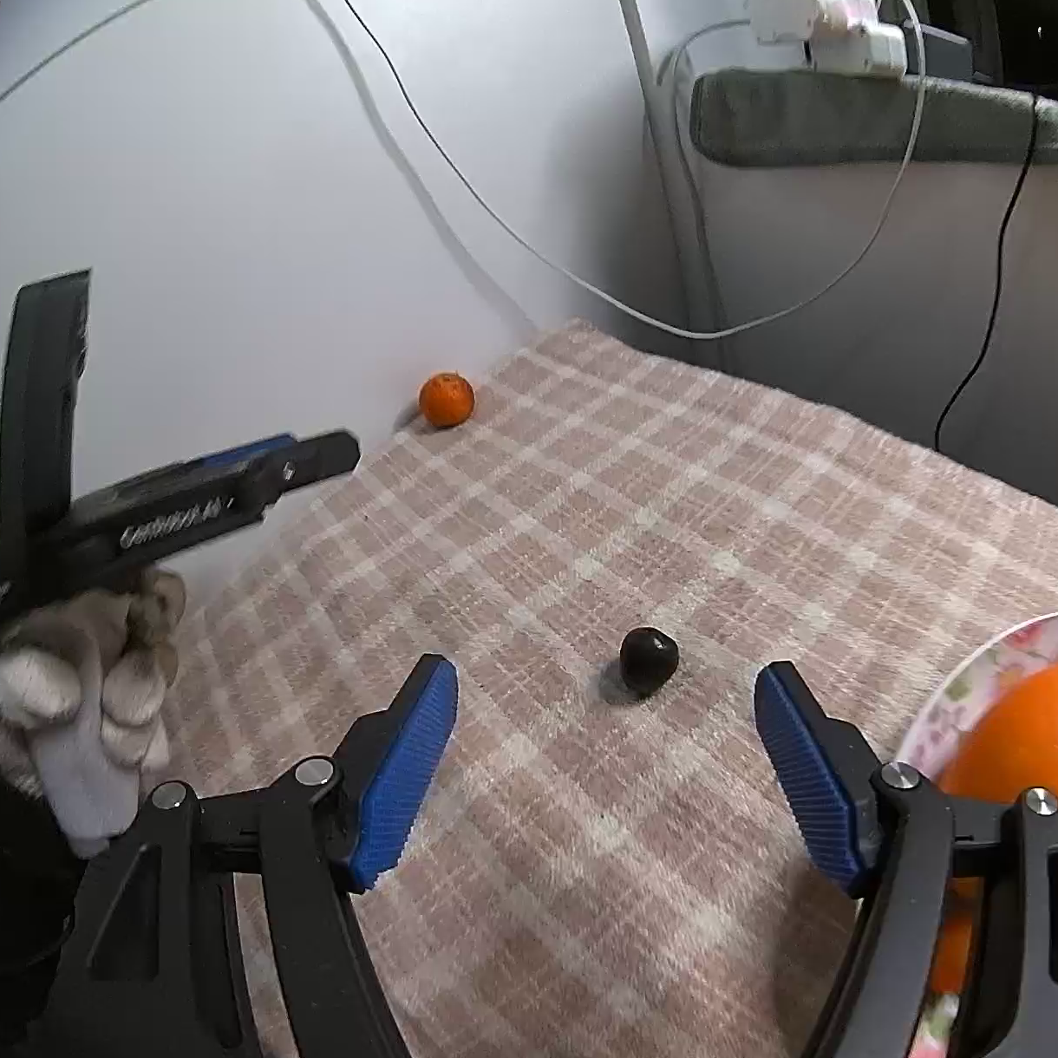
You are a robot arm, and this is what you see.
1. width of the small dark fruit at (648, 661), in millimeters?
23
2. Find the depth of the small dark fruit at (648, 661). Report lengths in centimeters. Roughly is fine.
19
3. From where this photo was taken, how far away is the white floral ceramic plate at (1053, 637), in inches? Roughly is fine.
5
